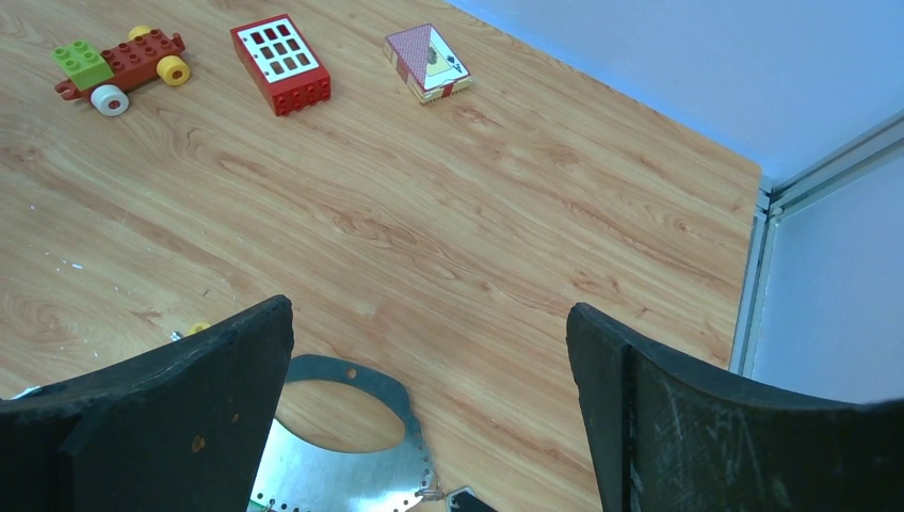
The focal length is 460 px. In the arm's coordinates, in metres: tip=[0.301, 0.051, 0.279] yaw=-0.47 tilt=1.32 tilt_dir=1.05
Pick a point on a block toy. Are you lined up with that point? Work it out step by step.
Block toy: at (287, 69)
Where the gripper would land if it went straight down: (373, 406)
Error right in the image ≈ -0.113 m
Error up in the image ≈ 0.316 m
Image right, in the arm's axes = (cos(yaw), sin(yaw)) = (cos(-0.47), sin(-0.47)) = (0.892, -0.453)
Image up, in the arm's axes = (-sin(yaw), cos(yaw)) = (0.453, 0.892)
Move = error right × image right + error up × image up = -0.113 × (0.892, -0.453) + 0.316 × (0.453, 0.892) = (0.042, 0.333) m
Target = tip + move = (0.301, 0.051) + (0.042, 0.333) = (0.343, 0.384) m
Distance to move = √(0.042² + 0.333²) = 0.336 m
Lined up (within 0.02 m)? 0.336 ≥ 0.02, so no
